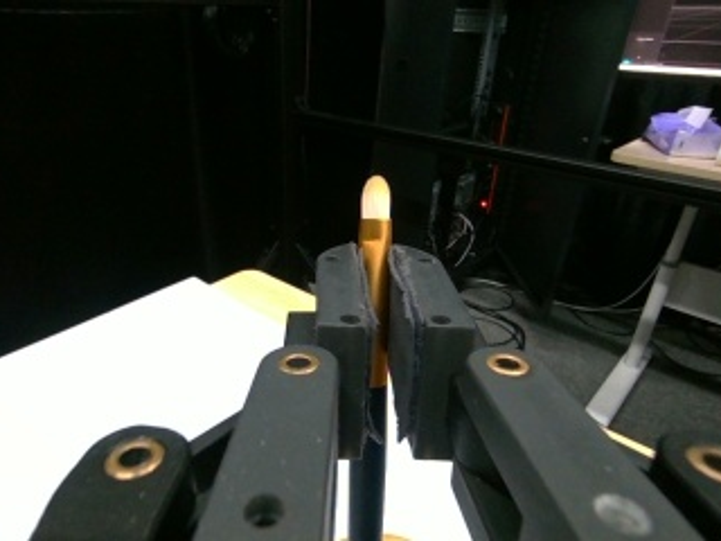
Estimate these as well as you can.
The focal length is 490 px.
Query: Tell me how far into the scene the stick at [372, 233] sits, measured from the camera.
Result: ~0.12 m.
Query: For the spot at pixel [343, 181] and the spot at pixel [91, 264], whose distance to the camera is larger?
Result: The spot at pixel [343, 181].
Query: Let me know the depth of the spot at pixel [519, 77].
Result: ~1.78 m.
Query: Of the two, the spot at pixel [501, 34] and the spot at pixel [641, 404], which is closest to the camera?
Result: The spot at pixel [641, 404].
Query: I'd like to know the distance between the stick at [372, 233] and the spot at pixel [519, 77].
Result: ~1.88 m.
